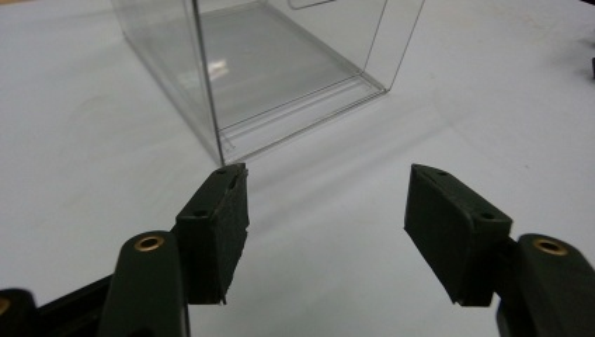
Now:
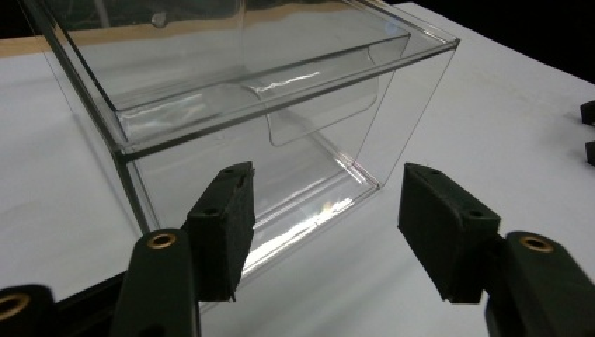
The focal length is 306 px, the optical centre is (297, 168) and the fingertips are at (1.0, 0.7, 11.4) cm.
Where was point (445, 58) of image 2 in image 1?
out of view
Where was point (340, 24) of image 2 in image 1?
out of view
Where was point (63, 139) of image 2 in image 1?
[118, 55]
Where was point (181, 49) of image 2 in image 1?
out of view
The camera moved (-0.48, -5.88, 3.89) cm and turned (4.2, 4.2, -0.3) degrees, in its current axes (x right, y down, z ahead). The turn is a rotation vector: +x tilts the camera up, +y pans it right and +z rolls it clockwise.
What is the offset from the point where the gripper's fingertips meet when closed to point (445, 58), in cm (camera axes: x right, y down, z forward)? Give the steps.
Match in image 1: out of view, so can't triangulate
Estimated depth ≈ 15.0 cm
Right of the camera = (x − centre x) × depth / focal length = (445 − 297) × 15.0 / 306 = 7.3 cm
Down from the camera = (y − centre y) × depth / focal length = (58 − 168) × 15.0 / 306 = -5.4 cm
Offset = (right, down, depth) − fingertips = (7.3, -5.4, 15.0) − (1.0, 0.7, 11.4) = (6.3, -6.1, 3.6) cm
Between the fingers? no
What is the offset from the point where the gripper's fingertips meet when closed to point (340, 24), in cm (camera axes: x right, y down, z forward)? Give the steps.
Match in image 1: out of view, so can't triangulate
Estimated depth ≈ 19.1 cm
Right of the camera = (x − centre x) × depth / focal length = (340 − 297) × 19.1 / 306 = 2.7 cm
Down from the camera = (y − centre y) × depth / focal length = (24 − 168) × 19.1 / 306 = -9.0 cm
Offset = (right, down, depth) − fingertips = (2.7, -9.0, 19.1) − (1.0, 0.7, 11.4) = (1.7, -9.7, 7.7) cm
Between the fingers? no
